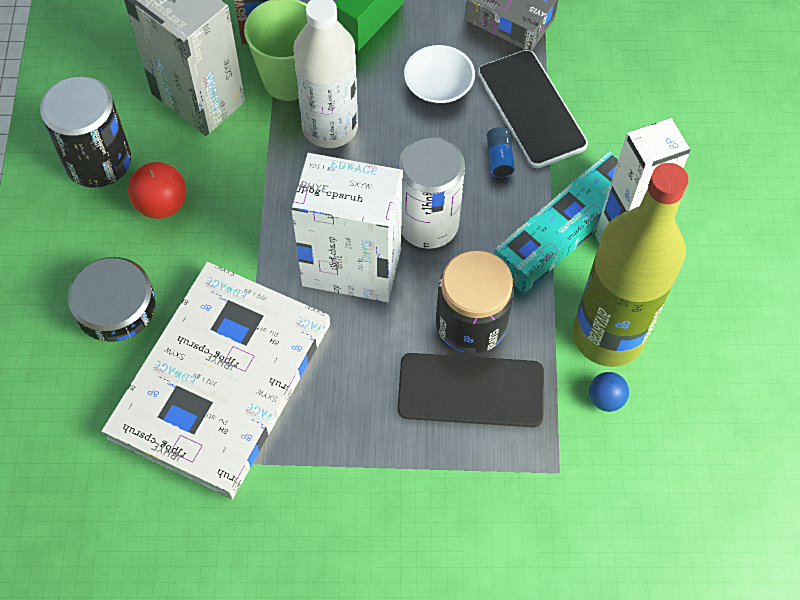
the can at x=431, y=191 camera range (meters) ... 1.18
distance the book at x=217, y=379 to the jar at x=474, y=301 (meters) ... 0.27
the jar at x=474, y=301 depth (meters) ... 1.16
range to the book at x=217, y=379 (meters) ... 1.20
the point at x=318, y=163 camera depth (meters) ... 1.15
